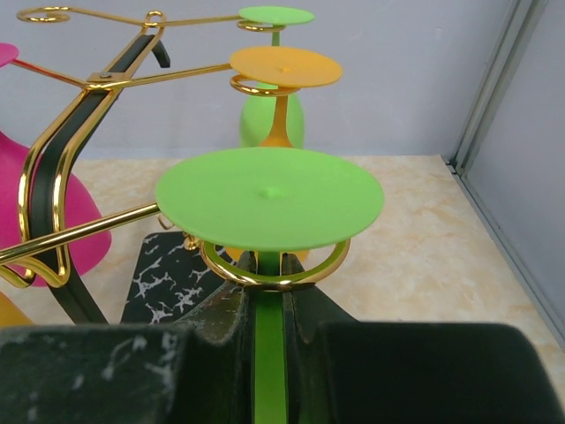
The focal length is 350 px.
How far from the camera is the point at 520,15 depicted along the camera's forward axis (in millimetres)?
505

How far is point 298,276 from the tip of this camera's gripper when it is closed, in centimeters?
4.2

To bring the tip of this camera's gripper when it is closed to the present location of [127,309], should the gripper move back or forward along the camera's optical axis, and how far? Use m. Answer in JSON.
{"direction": "forward", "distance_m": 0.248}

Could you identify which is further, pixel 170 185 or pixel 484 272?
pixel 484 272

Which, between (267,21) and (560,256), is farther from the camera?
(560,256)

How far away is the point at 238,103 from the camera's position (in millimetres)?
614

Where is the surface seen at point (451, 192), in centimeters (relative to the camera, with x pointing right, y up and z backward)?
(28.6, 3.8, -58.1)

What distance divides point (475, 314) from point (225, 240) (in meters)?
0.416

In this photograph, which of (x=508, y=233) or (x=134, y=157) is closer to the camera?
(x=508, y=233)

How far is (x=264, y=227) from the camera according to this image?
0.341 feet

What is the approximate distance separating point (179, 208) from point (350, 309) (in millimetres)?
349

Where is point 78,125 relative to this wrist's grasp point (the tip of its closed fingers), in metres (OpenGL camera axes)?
(-0.099, 0.065, -0.023)

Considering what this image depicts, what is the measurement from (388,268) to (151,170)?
436 mm

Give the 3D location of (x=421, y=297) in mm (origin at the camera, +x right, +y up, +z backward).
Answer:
(173, -103, -429)

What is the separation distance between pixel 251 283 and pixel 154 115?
600 millimetres

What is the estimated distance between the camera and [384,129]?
2.144ft

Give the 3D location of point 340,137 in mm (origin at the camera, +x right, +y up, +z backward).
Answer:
(111, 148, -663)

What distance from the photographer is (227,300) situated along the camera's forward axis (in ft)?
0.309

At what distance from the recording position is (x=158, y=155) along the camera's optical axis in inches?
25.98

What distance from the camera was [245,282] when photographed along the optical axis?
0.105m

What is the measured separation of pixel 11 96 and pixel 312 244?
72.5 cm

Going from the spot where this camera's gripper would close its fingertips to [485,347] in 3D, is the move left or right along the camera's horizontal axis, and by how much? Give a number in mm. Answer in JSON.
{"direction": "right", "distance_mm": 23}

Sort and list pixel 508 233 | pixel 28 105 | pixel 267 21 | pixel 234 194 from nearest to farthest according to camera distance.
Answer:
pixel 234 194 < pixel 267 21 < pixel 508 233 < pixel 28 105

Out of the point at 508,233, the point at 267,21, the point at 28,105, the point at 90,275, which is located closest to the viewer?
the point at 267,21

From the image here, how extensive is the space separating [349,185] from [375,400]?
0.099 meters

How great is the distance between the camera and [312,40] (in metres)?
0.545

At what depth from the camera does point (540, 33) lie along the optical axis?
493mm
